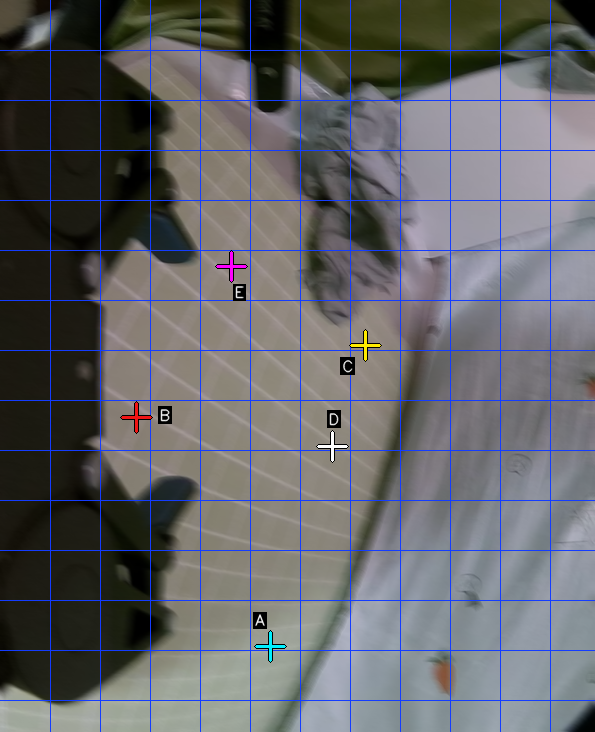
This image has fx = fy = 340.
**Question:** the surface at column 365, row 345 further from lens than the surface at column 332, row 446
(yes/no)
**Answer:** Yes.

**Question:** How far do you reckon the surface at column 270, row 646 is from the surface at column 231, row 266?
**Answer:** About 46.6 cm.

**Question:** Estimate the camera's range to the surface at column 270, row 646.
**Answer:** About 34.1 cm.

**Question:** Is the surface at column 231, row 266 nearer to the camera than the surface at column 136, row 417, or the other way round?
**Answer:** The surface at column 136, row 417.

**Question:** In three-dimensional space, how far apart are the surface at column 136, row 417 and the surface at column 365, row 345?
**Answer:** About 36.0 cm.

